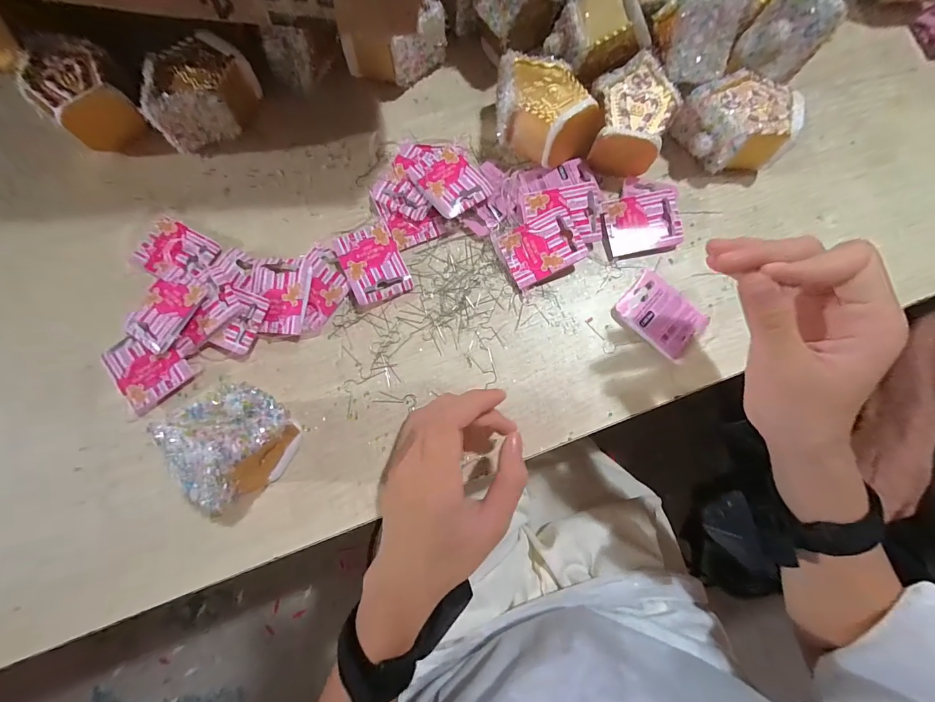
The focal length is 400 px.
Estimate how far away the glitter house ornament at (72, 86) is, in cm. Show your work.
Edges: (26, 39), (146, 130)
Real size ≈ 12.1 cm
Apparent size = √((146 - 26)² + (130 - 39)²) = 151 px
Distance from the camera = focal length × real size / apparent size = 400 × 12.1 / 151 = 32.1 cm
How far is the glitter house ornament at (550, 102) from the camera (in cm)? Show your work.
Edges: (548, 56), (548, 167)
Real size ≈ 8.8 cm
Apparent size = 167 - 56 = 111 px
Distance from the camera = focal length × real size / apparent size = 400 × 8.8 / 111 = 31.7 cm
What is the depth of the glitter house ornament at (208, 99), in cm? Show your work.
Edges: (145, 119), (252, 67)
Real size ≈ 9.6 cm
Apparent size = √((252 - 145)² + (119 - 67)²) = 119 px
Distance from the camera = focal length × real size / apparent size = 400 × 9.6 / 119 = 32.3 cm
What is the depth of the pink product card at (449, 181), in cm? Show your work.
Edges: (414, 144), (470, 209)
Real size ≈ 6.9 cm
Apparent size = √((470 - 414)² + (209 - 144)²) = 86 px
Distance from the camera = focal length × real size / apparent size = 400 × 6.9 / 86 = 32.1 cm
